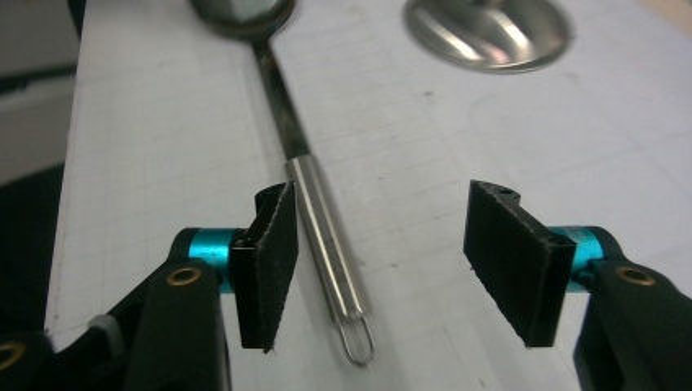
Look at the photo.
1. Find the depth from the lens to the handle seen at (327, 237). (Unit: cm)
Approximately 19.6 cm
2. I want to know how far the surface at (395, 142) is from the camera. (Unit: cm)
Approximately 24.4 cm
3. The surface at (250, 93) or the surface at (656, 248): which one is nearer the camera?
The surface at (656, 248)
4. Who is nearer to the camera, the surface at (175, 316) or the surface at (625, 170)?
The surface at (175, 316)
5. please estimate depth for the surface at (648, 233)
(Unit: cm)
Approximately 20.4 cm
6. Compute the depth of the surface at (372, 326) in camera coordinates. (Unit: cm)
Approximately 17.8 cm
